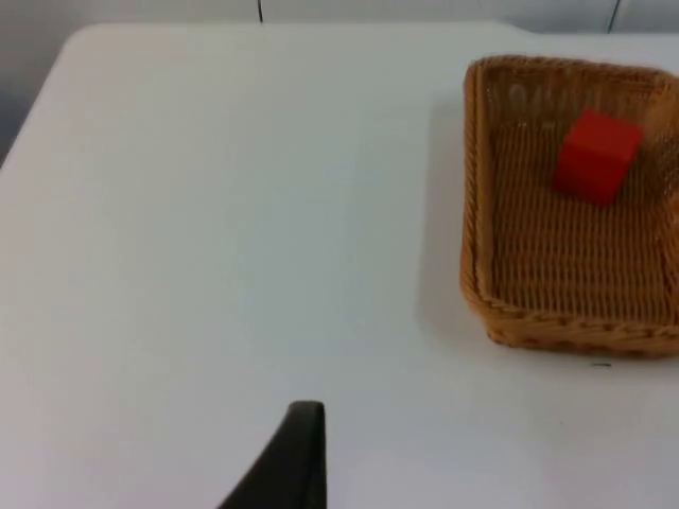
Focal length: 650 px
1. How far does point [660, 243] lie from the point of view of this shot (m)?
roughly 0.503 meters
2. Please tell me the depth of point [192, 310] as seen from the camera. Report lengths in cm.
roughly 48.1 centimeters
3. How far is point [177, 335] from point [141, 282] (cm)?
roughly 6.0 centimeters
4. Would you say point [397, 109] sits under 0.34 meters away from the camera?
nope
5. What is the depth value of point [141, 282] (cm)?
roughly 49.8 centimeters
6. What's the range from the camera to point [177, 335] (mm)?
roughly 467 millimeters
